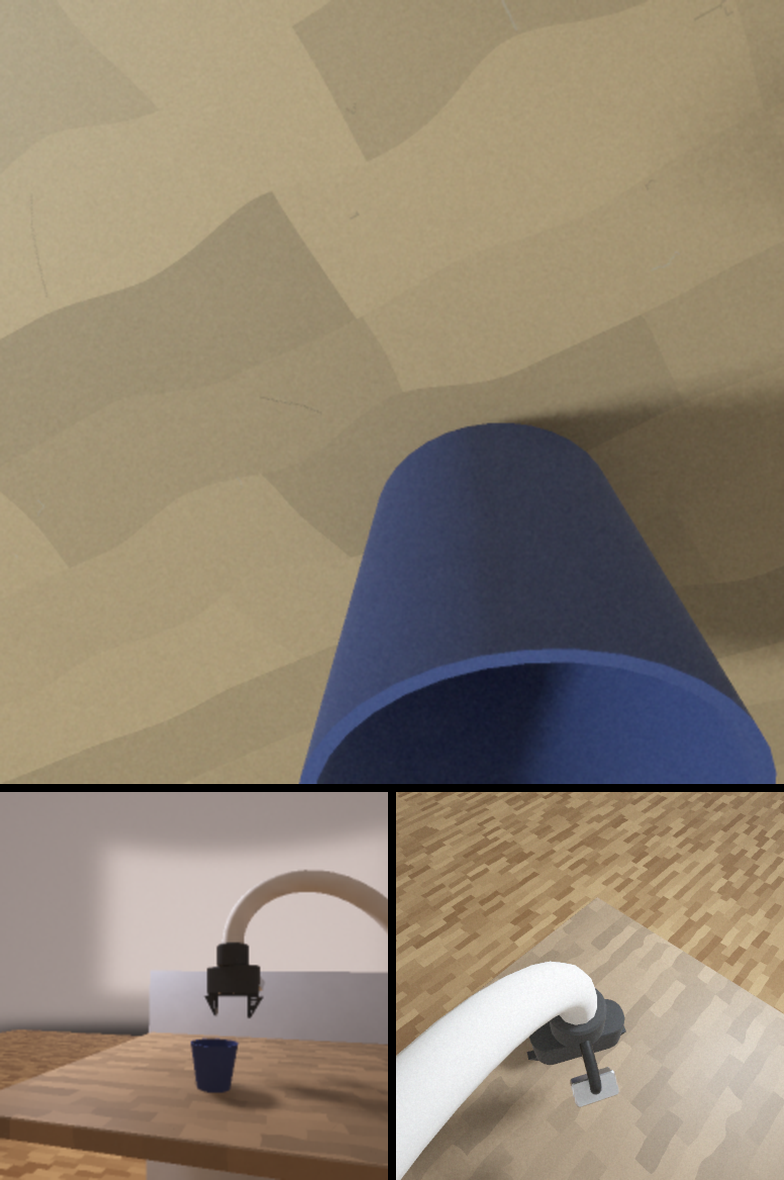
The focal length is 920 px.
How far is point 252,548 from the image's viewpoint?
0.785ft

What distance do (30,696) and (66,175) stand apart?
0.532 ft

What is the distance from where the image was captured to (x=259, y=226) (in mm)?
191

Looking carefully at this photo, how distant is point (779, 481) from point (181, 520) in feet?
0.490

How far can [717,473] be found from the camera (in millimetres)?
225

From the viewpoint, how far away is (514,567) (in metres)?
0.163

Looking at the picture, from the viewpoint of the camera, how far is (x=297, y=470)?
0.226m

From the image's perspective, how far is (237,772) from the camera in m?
0.290

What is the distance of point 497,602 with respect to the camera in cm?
15.5

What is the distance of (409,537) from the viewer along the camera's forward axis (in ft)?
0.610

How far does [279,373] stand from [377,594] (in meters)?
0.059

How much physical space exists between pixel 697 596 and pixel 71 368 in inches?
6.73

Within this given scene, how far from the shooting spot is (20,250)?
0.195 meters

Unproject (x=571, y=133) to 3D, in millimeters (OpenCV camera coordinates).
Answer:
(35, -51, 180)

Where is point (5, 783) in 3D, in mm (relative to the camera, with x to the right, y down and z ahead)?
(-122, 123, 293)

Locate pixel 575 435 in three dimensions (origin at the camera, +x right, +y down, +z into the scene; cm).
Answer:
(4.4, 1.0, 21.9)

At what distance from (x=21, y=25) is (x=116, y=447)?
9.6 cm

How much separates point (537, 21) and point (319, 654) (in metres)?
0.175
